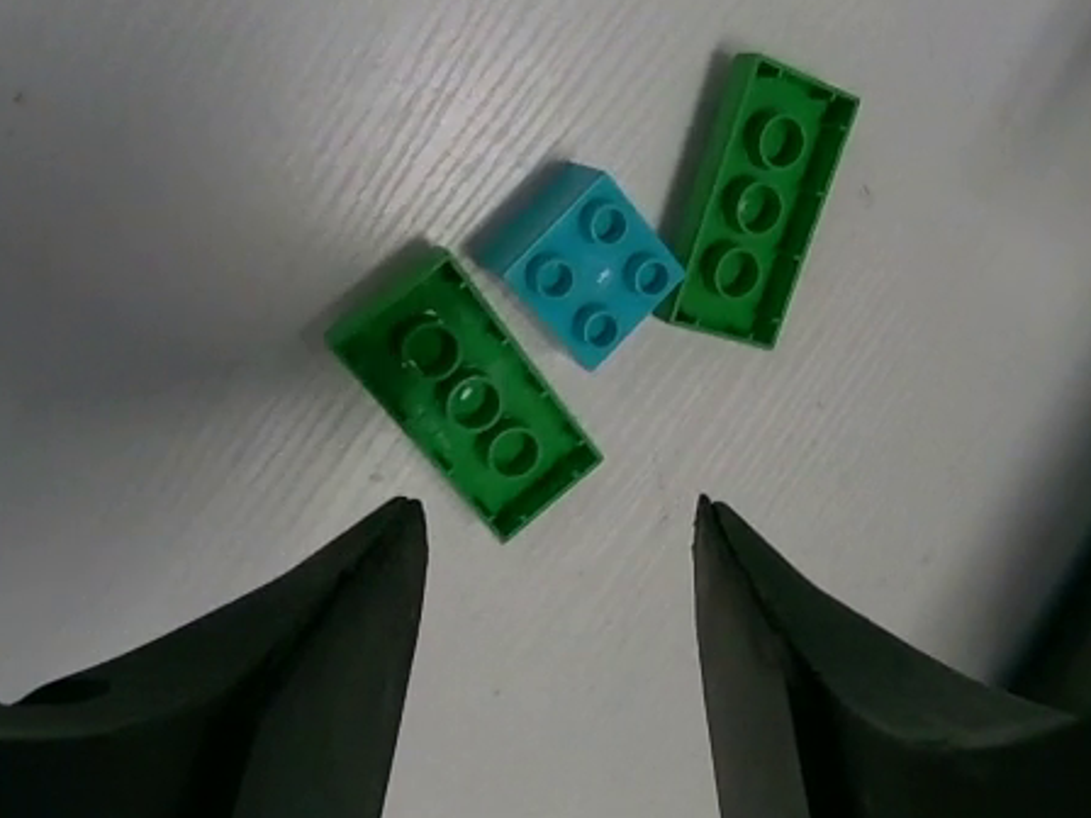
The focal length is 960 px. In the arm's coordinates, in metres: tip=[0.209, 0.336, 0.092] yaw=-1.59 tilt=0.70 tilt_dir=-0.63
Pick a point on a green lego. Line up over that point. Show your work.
Green lego: at (432, 351)
Where the gripper would land: (431, 395)
Gap right in the picture ≈ 0.002 m
Gap up in the picture ≈ 0.009 m
Picture right, in the arm's axes = (cos(yaw), sin(yaw)) = (cos(-1.59), sin(-1.59)) = (-0.019, -1.000)
Picture up, in the arm's axes = (-sin(yaw), cos(yaw)) = (1.000, -0.019)
Move = gap right × picture right + gap up × picture up = 0.002 × (-0.019, -1.000) + 0.009 × (1.000, -0.019) = (0.009, -0.002) m
Target = tip + move = (0.209, 0.336) + (0.009, -0.002) = (0.218, 0.334) m
Distance to move = √(0.009² + (-0.002)²) = 0.009 m
Lined up already (within 0.02 m)? 0.009 < 0.02, so yes
